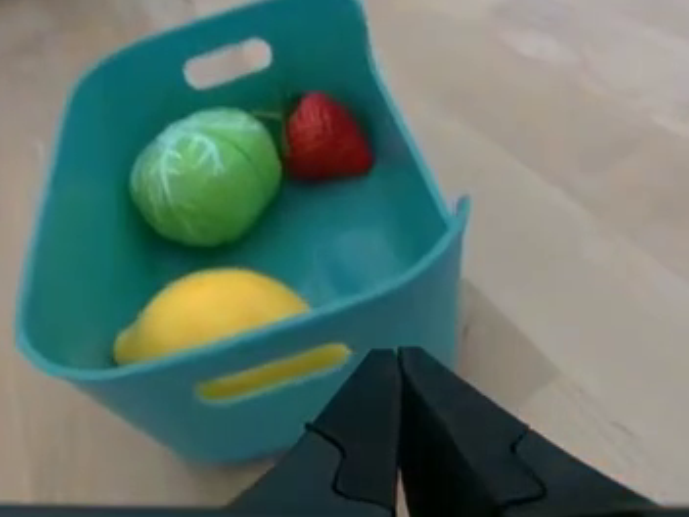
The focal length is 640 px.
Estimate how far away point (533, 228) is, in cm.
20.3
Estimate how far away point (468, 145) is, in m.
0.239
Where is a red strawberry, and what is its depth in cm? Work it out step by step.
Location: (327, 134)
Endpoints: (282, 137), (367, 137)
Apparent size = 367 - 282 = 85 px
Physical size ≈ 3.0 cm
Distance from the camera = focal length · physical size / apparent size = 640 · 3.0 / 85 = 22.6 cm
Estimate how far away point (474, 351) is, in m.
0.176
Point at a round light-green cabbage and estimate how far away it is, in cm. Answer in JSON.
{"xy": [208, 175], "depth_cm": 20.2}
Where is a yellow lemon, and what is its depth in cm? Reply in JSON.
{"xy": [208, 318], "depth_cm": 15.6}
